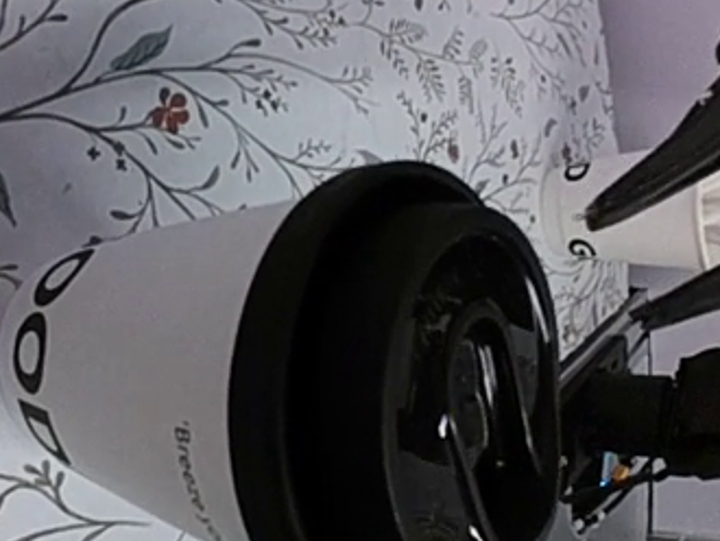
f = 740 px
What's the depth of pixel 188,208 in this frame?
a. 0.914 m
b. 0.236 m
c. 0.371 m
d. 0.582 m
b. 0.236 m
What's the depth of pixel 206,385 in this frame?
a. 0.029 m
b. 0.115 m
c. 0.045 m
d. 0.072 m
b. 0.115 m
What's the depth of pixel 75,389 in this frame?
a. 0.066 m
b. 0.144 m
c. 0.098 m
b. 0.144 m
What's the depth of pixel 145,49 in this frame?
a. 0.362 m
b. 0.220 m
b. 0.220 m
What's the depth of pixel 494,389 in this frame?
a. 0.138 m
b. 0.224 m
a. 0.138 m
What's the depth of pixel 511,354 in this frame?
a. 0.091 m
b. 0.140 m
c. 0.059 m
b. 0.140 m
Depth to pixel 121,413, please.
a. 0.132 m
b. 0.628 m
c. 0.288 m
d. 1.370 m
a. 0.132 m
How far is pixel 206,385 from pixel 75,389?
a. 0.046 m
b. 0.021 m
a. 0.046 m
